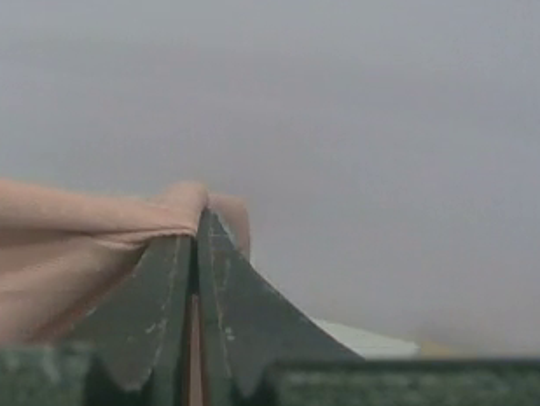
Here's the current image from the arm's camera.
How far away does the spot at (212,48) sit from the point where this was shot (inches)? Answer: 34.7in
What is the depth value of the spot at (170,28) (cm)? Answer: 88.4cm
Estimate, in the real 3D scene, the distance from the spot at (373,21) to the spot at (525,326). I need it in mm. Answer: 464mm
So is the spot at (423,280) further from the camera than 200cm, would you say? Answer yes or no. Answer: No
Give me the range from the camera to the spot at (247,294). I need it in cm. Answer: 9.7cm
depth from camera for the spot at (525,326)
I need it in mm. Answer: 959mm
